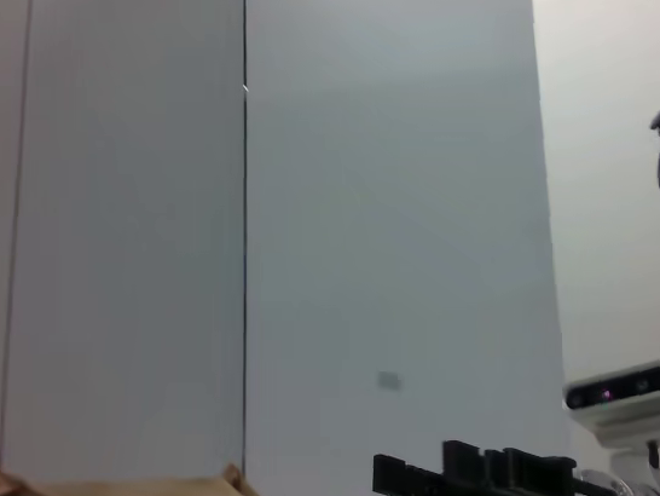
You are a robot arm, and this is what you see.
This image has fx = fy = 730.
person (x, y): no person visible
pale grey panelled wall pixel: (x=391, y=213)
